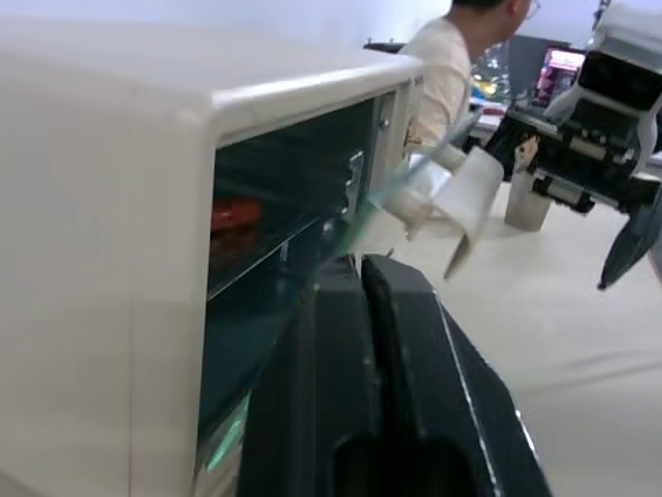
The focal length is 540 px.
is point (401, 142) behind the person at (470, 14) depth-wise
No.

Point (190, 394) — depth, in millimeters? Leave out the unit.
183

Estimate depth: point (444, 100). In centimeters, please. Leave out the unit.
98.0

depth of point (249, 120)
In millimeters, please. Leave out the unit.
169

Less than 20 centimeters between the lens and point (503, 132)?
No.

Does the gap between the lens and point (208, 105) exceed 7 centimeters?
Yes.

